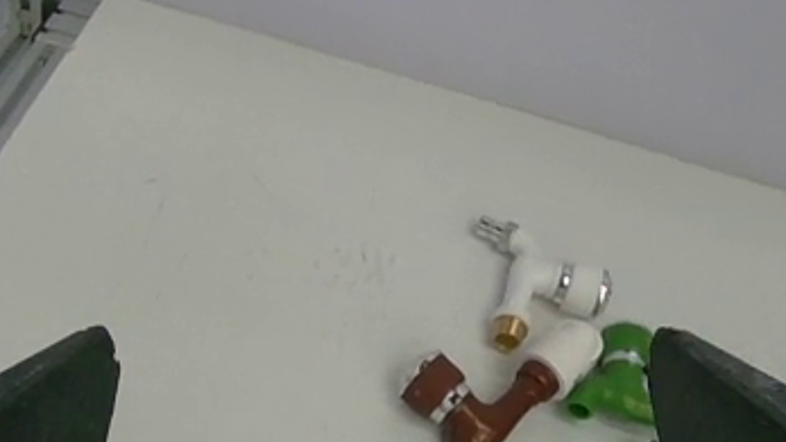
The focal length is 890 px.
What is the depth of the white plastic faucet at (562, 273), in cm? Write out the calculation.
Real size: about 7.1 cm
Edge pixels: (505, 283), (603, 267)
Size in the image = sqrt((603 - 505)^2 + (283 - 267)^2) = 99 px
Depth = focal length * real size / size in the image = 890 * 7.1 / 99 = 63.8 cm
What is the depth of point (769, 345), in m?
0.679
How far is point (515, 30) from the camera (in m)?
0.746
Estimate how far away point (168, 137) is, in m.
0.665
